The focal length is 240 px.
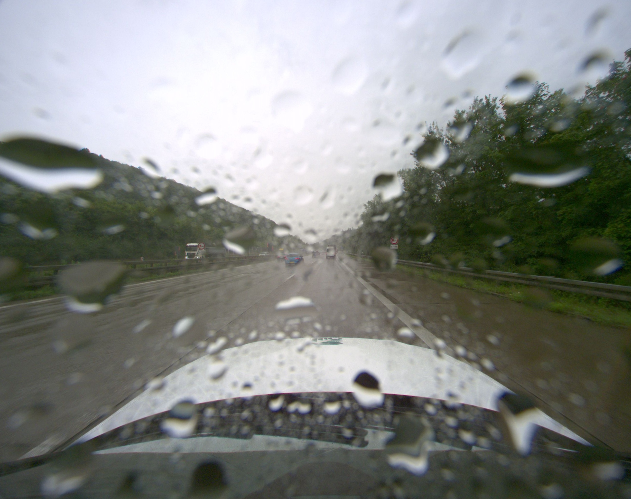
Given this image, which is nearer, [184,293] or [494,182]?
[494,182]

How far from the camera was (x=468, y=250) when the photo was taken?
14341 millimetres

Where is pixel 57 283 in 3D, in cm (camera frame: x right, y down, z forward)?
(-1070, 144, 962)

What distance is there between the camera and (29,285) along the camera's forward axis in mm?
8731

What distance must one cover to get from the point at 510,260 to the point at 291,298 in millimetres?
13247

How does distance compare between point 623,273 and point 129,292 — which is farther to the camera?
point 129,292

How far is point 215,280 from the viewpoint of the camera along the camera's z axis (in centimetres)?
2373

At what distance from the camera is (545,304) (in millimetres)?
5809

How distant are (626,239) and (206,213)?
1046 inches

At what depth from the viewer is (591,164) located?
808 cm

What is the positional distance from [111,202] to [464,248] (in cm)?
5555

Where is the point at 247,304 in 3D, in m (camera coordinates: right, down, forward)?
(-2.15, 1.65, 6.98)

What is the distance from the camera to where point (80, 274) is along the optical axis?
1072cm

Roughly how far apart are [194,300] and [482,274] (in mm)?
23192

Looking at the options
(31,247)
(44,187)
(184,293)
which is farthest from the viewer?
(44,187)

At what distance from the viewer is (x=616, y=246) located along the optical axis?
769 cm

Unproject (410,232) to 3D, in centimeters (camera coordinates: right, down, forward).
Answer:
(972, -160, 2525)

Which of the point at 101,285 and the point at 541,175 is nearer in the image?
the point at 541,175

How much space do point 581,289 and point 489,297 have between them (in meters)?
2.26

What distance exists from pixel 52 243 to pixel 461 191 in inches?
1818

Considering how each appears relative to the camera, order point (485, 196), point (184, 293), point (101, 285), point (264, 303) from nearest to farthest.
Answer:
point (264, 303) < point (101, 285) < point (485, 196) < point (184, 293)

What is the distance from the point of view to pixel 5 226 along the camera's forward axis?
92.5 feet

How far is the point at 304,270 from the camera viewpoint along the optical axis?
761 inches
